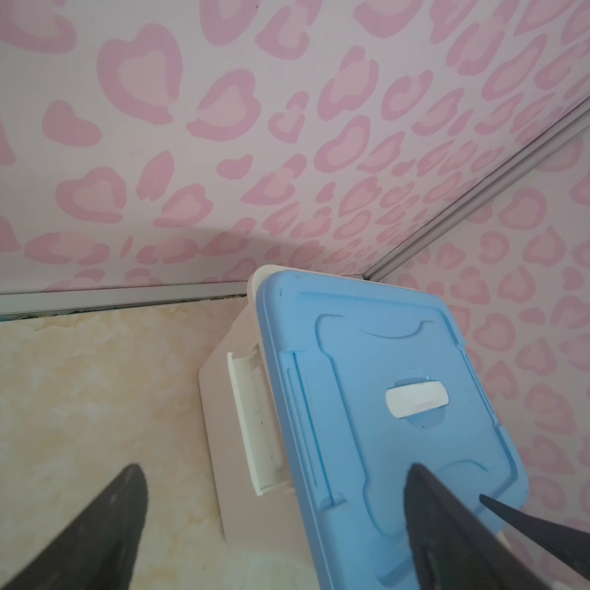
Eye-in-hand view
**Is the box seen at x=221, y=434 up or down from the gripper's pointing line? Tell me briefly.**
The gripper should go down.

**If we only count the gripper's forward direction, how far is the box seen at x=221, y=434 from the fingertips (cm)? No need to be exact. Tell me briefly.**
The box seen at x=221, y=434: 18 centimeters.

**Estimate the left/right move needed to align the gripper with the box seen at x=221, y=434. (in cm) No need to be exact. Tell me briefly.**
Approximately 5 centimeters to the left.

